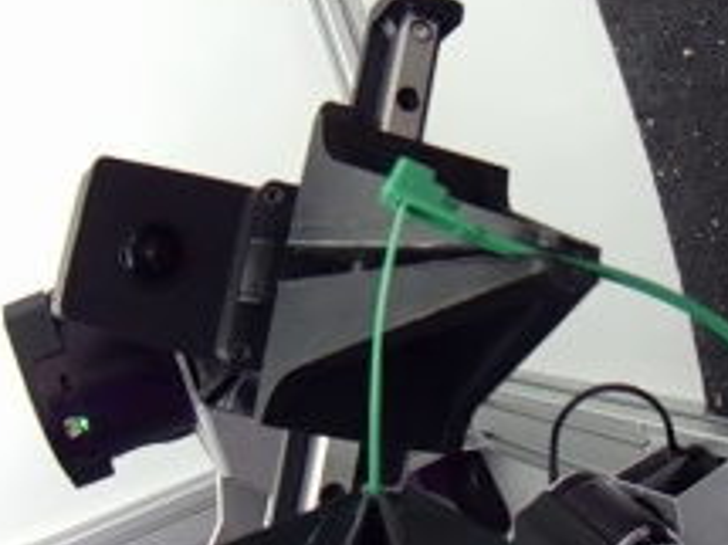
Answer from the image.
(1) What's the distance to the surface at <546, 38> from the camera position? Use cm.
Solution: Approx. 52.5 cm.
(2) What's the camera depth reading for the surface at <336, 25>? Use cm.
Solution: Approx. 77.0 cm.
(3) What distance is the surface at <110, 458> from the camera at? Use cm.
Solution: Approx. 24.8 cm.
